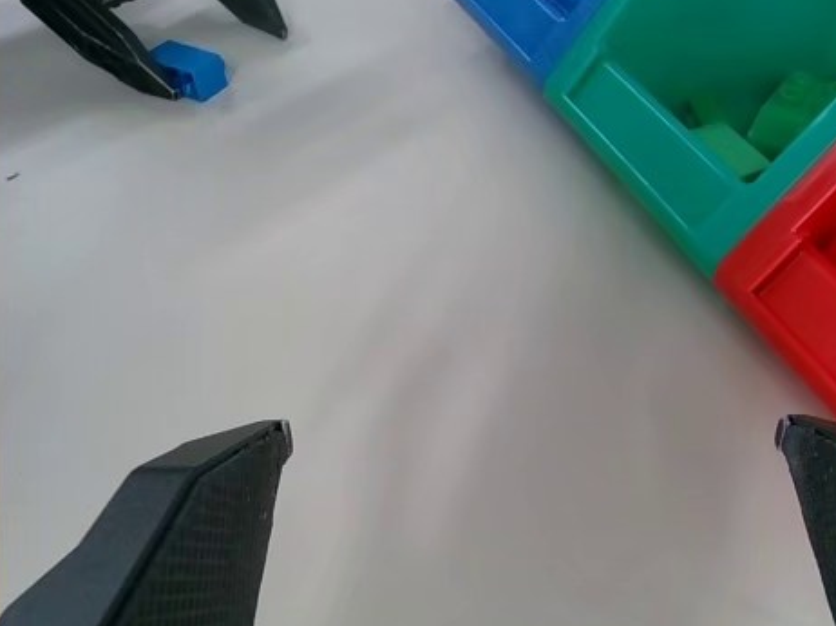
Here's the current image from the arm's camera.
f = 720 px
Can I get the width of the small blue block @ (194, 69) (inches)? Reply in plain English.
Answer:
The real-world width of the small blue block @ (194, 69) is close to 0.9 inches.
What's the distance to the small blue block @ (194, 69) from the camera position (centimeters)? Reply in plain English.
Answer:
The range from the camera to the small blue block @ (194, 69) is 30.9 centimeters.
